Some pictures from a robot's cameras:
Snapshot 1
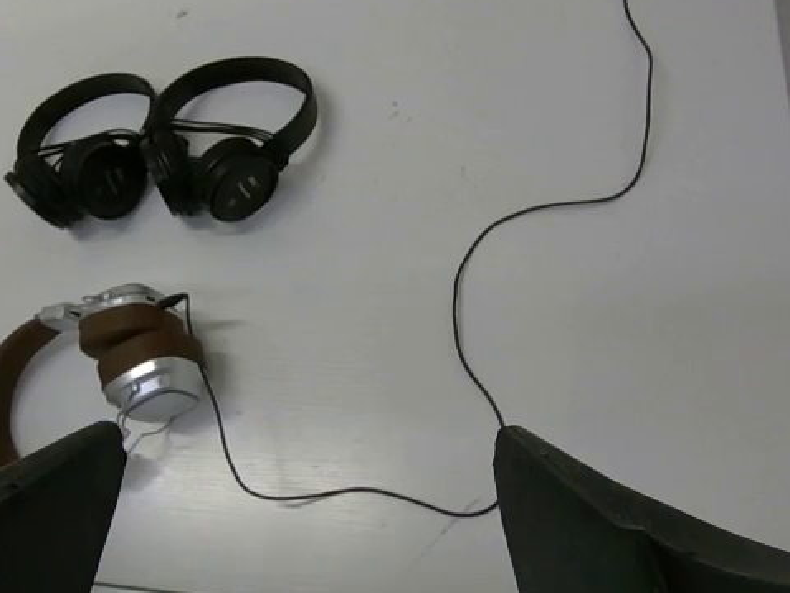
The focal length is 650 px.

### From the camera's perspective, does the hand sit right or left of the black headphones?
right

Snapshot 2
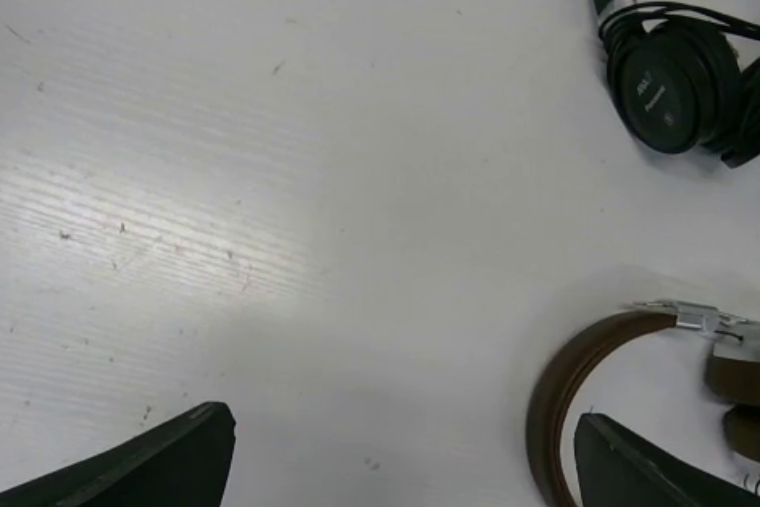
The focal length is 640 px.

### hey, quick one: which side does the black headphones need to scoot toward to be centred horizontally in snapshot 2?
left

